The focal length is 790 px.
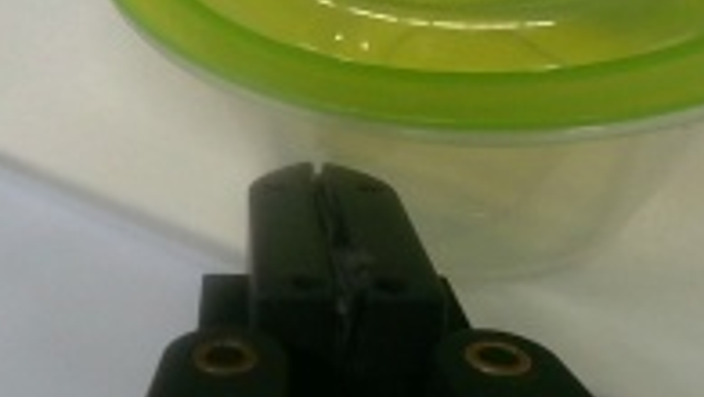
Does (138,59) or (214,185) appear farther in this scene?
(138,59)

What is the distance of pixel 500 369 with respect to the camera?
78 mm

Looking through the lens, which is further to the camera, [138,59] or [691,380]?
[138,59]

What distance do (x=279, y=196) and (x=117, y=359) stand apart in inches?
2.51

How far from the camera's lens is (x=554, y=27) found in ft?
0.560

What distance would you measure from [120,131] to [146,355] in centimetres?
4.9

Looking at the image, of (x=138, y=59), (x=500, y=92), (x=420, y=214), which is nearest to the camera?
(x=500, y=92)

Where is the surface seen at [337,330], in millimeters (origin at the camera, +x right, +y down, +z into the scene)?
(-2, 14, 82)

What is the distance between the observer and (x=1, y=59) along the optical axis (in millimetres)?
182

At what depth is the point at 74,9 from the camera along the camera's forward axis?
0.624 feet

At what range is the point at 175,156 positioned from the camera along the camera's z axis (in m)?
0.161

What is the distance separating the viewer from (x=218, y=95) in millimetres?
170

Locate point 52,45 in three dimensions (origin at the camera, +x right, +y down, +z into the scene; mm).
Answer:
(-73, -38, 184)

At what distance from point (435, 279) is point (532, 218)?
0.221 ft

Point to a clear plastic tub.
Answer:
(481, 189)

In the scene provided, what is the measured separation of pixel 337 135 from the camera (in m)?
0.162

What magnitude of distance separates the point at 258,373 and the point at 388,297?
16 mm

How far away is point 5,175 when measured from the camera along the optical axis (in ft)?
0.580
